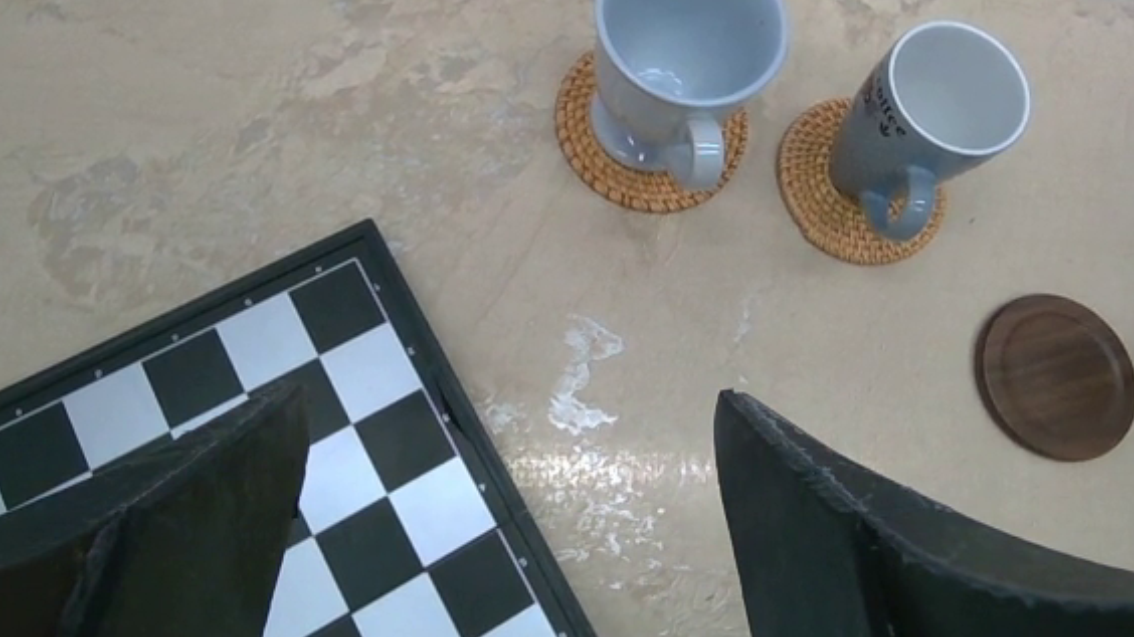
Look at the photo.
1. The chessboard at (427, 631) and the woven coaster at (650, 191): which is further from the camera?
The farther one is the woven coaster.
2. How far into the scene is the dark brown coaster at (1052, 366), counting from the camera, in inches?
Maybe 16.4 inches.
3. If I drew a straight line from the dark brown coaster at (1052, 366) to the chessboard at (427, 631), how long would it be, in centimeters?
Around 34.8 centimeters.
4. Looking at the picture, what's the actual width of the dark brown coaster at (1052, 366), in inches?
I'd say 3.5 inches.
